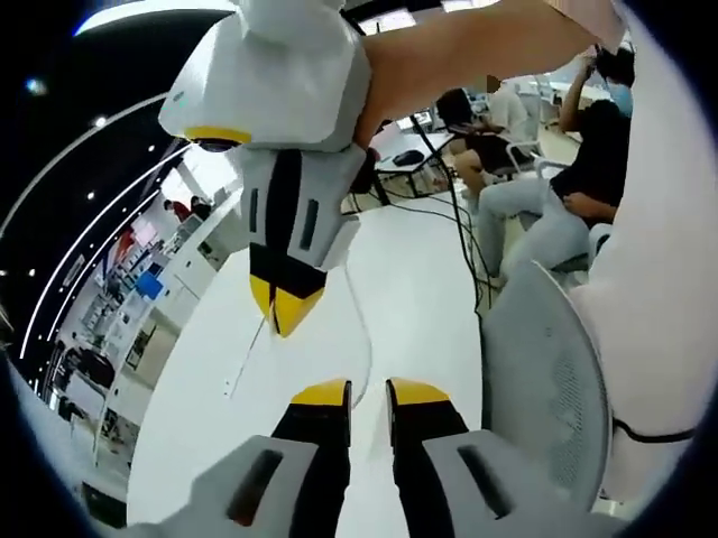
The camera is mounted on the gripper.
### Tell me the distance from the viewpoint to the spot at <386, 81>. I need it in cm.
8.6

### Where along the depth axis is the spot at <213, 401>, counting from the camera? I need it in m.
0.486

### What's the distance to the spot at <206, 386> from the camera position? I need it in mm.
539

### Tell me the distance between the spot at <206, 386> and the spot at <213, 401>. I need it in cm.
8.0

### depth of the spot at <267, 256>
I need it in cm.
13.8

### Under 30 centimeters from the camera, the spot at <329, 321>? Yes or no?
no

